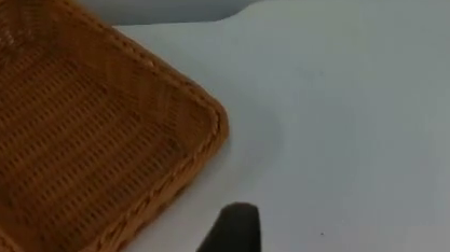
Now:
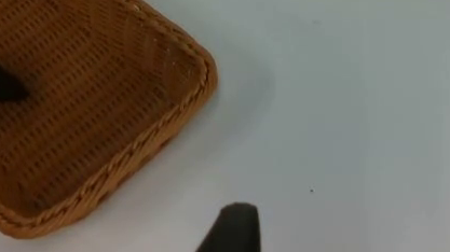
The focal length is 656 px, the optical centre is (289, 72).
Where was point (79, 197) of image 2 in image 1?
[99, 244]
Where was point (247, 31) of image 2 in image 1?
[256, 83]
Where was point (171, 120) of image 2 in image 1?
[185, 168]
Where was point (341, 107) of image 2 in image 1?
[348, 152]
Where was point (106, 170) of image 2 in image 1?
[124, 218]
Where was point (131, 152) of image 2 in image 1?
[148, 199]
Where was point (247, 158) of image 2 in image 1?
[259, 204]
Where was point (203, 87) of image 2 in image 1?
[215, 136]
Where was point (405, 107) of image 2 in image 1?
[409, 150]
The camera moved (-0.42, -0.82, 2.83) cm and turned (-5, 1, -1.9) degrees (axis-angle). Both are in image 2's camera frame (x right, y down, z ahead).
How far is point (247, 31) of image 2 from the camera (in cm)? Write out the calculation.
Same point in image 1: (256, 83)
Lens distortion: small
With the camera's turn undone = (256, 83) rotated by (5, -1, 1.9) degrees = (245, 24)
Disparity in y = 24 − 31 = -7 px, too small to triangulate
Estimated depth ≈ 61.9 cm
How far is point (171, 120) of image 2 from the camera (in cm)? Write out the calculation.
Same point in image 1: (185, 168)
Lens distortion: small
With the camera's turn undone = (185, 168) rotated by (5, -1, 1.9) degrees = (172, 107)
Disparity in y = 107 − 120 = -13 px
Pixels from centre = 107 − 72 = 35 px
Depth = (focal length × move down − pixels from centre × move ahead) ÷ disparity = (656 × (-0.82) − 35 × 2.83) ÷ (-13) = (-537.92 − 99.05) ÷ (-13) = -636.97 ÷ (-13) = 49.0 cm
